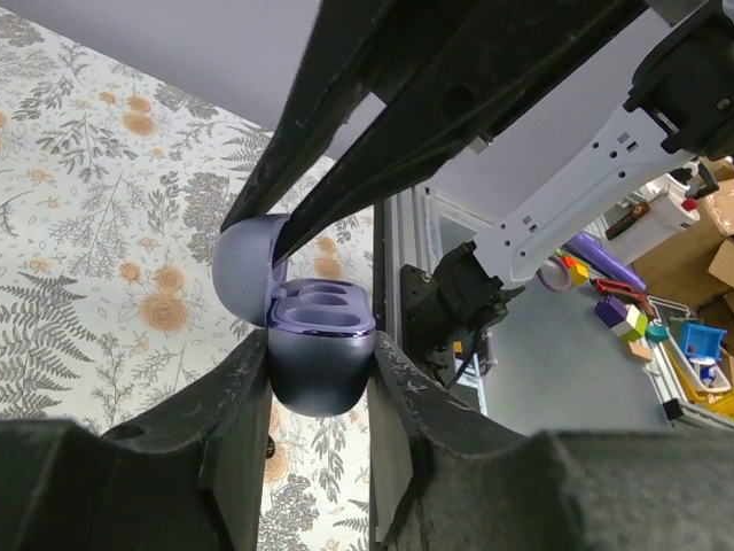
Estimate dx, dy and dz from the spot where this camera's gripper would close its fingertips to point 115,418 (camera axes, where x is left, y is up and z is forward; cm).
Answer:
(19.4, -9.8, 24.1)

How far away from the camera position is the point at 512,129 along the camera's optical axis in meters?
0.783

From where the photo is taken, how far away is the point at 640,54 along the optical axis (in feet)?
2.282

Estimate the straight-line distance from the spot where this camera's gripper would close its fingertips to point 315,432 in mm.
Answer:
360

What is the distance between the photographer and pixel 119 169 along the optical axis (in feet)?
1.794

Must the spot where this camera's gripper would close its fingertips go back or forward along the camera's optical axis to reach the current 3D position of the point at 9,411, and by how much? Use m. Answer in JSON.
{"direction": "forward", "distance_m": 0.204}

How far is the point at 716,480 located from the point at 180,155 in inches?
25.79

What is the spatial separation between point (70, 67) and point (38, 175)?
20.4cm

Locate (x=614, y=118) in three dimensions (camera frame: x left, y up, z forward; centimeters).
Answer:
(-20.3, 12.9, 42.4)

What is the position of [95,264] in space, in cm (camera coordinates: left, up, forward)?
(26.7, 1.1, 46.2)

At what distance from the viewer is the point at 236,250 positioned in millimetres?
144

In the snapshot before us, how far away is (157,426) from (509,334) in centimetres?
70.4

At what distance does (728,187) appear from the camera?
286.9 centimetres

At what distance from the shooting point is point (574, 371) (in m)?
0.760

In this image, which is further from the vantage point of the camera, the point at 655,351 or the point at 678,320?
the point at 678,320

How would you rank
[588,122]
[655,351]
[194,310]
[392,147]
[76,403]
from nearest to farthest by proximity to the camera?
[392,147], [76,403], [194,310], [588,122], [655,351]

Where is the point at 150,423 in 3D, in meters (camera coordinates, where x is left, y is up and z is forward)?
(0.034, -0.023, 0.074)

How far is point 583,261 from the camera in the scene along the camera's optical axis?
995 millimetres

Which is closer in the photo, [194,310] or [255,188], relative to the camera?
[255,188]

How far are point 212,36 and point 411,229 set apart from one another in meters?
0.395

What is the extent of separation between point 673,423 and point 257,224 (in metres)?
0.878

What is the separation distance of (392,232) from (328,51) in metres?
0.612

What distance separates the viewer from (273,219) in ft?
0.481

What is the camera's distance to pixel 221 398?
3.47 inches

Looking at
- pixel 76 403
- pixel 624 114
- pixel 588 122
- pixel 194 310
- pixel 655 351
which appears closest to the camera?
pixel 76 403

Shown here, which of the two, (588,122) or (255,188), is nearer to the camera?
(255,188)

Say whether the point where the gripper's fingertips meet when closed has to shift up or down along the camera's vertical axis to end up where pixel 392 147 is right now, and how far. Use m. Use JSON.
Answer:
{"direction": "up", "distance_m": 0.054}
